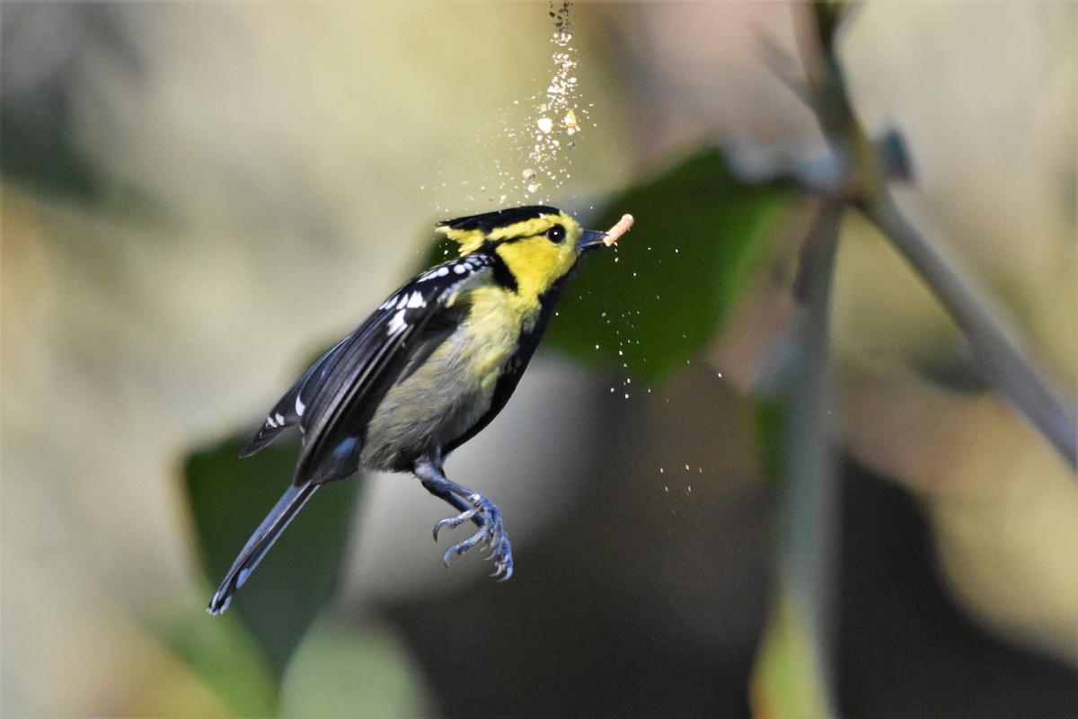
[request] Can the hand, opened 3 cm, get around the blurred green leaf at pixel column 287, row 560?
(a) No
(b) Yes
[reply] (a)
